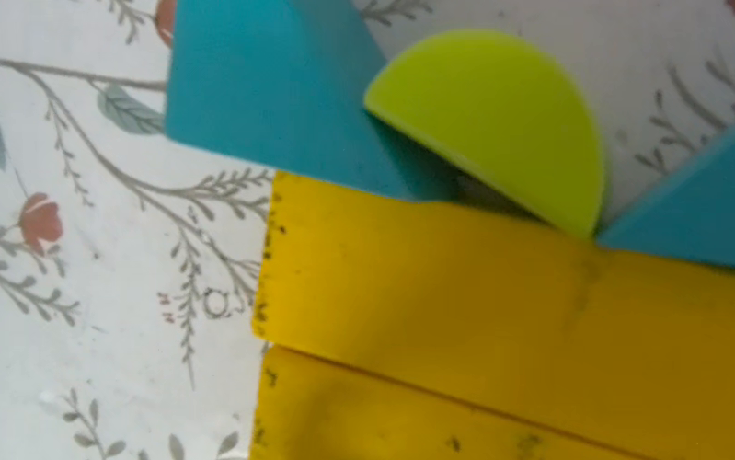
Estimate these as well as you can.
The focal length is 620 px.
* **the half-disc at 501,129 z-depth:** 81 millimetres
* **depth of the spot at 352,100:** 90 millimetres
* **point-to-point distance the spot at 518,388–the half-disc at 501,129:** 40 millimetres
